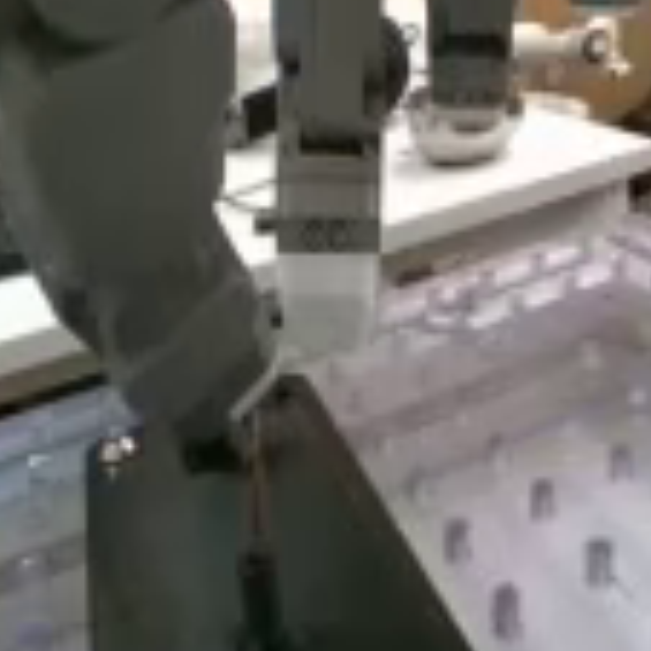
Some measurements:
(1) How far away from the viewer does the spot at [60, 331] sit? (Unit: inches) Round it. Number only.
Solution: 23
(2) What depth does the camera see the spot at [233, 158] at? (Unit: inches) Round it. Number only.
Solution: 35
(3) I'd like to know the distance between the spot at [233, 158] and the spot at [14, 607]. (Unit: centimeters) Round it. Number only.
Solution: 71
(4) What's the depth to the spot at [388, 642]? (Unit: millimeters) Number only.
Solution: 159
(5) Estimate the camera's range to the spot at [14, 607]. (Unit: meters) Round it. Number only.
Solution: 0.21
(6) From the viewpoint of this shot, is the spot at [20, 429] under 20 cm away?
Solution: No
